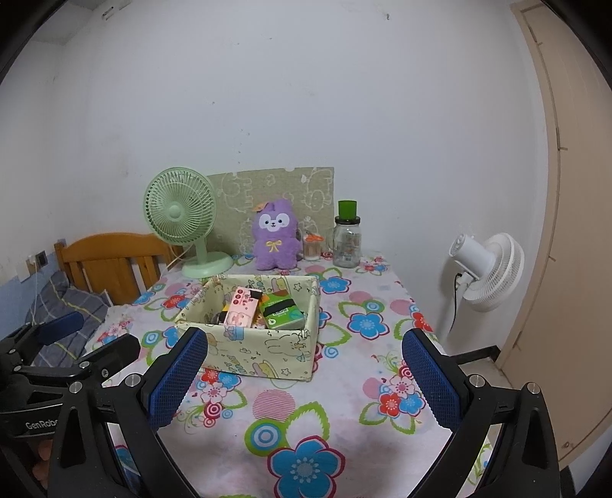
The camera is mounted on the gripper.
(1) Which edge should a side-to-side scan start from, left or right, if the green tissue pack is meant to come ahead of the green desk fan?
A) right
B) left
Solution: A) right
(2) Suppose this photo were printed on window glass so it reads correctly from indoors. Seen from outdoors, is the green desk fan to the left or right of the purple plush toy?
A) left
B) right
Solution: B) right
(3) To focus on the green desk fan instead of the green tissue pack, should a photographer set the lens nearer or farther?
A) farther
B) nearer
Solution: A) farther
